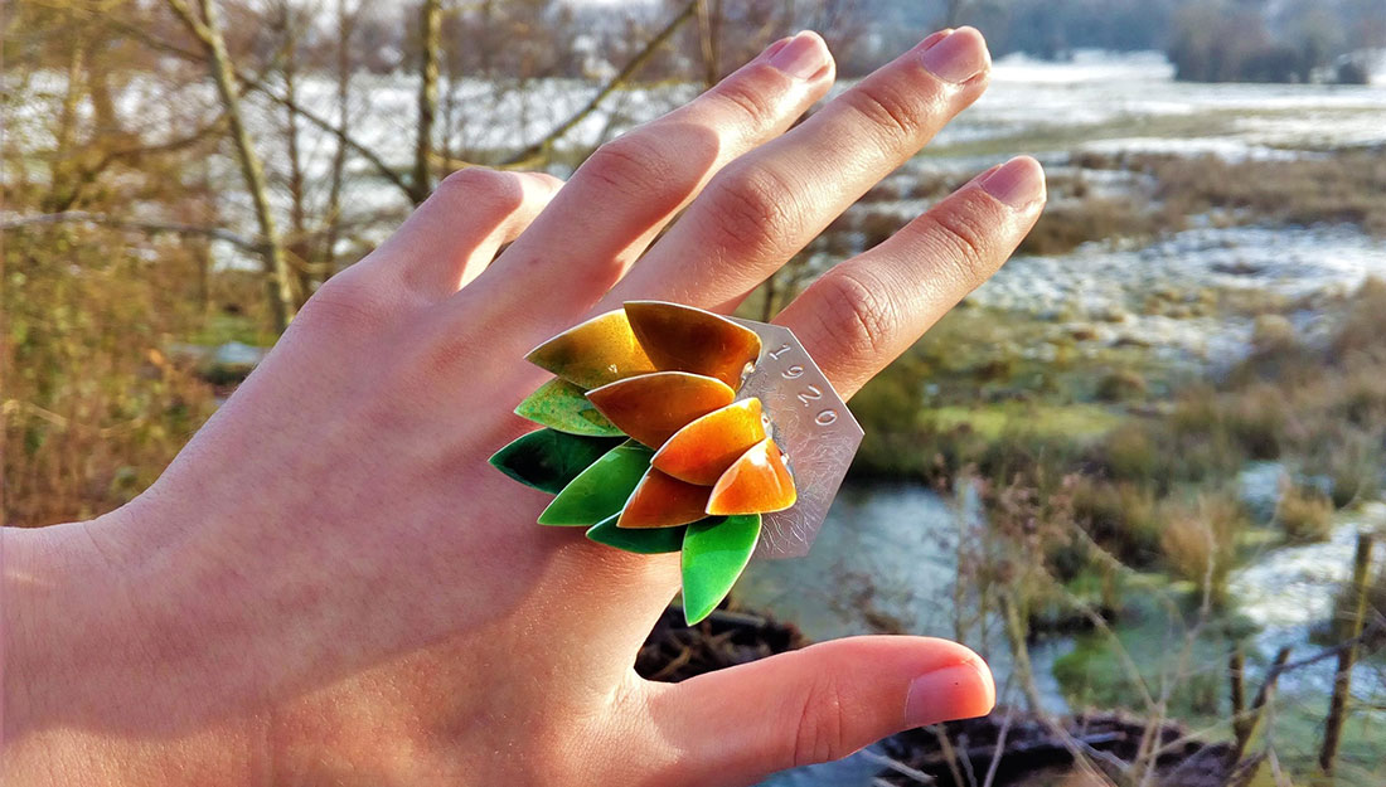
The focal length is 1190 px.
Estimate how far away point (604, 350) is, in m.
0.195
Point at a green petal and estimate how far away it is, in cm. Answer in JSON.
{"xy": [549, 457], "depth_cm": 19.8}
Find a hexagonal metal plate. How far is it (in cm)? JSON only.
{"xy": [801, 437], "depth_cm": 20.6}
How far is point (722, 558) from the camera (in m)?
0.195
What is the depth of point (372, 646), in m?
0.199
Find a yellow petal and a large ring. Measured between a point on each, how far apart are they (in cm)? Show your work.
Yellow petal: pixel (594, 353), depth ≈ 19.5 cm
Large ring: pixel (684, 440), depth ≈ 18.9 cm
Difference across the image ≈ 2.1 cm
Depth difference = 19.5 − 18.9 = 0.6 cm
Distance = √(difference across the image² + depth difference²) = √(2.1² + 0.6²) = 2.2 cm
